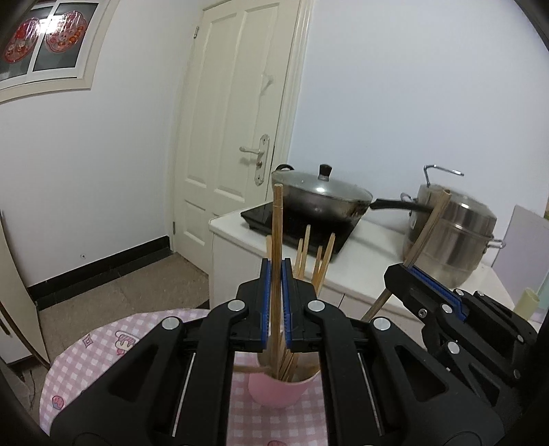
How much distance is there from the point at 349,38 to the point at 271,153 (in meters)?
0.67

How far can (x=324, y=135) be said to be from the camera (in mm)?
836

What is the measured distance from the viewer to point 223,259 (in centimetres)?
56.9

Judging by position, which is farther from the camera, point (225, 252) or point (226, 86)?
point (226, 86)

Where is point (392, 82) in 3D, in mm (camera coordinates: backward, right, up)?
(-631, 455, 506)

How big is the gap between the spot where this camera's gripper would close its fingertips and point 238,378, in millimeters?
246

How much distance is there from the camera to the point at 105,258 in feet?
3.79

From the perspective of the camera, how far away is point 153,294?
1148 mm

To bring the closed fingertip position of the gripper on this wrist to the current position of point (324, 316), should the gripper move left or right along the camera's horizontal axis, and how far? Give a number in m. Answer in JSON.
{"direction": "right", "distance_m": 0.018}

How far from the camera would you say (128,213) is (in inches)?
49.97

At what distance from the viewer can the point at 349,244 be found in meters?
0.59

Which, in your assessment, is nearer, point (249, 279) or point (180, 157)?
point (249, 279)

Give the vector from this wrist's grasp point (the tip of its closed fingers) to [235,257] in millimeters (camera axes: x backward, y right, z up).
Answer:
(-411, -107, -85)

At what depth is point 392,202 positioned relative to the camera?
0.44 m

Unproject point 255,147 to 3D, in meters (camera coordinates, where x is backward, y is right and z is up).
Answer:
(-1.017, -0.102, 0.318)

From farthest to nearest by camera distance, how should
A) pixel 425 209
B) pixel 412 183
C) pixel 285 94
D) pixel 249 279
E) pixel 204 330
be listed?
1. pixel 285 94
2. pixel 412 183
3. pixel 249 279
4. pixel 425 209
5. pixel 204 330

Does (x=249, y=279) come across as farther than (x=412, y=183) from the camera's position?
No

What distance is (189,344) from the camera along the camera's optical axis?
0.200ft

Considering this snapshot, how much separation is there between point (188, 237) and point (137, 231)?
428mm

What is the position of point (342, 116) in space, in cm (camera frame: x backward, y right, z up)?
(-77.4, 27.0, 38.6)

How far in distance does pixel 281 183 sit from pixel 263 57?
780 millimetres

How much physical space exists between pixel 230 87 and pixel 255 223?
884 millimetres

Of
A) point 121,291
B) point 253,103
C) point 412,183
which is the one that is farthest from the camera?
point 121,291

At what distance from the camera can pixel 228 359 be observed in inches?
2.10

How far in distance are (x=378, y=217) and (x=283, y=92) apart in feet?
2.27

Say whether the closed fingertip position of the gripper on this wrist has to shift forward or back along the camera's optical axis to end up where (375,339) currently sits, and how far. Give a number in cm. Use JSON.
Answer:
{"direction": "back", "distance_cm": 7.4}

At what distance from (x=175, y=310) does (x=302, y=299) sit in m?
0.36
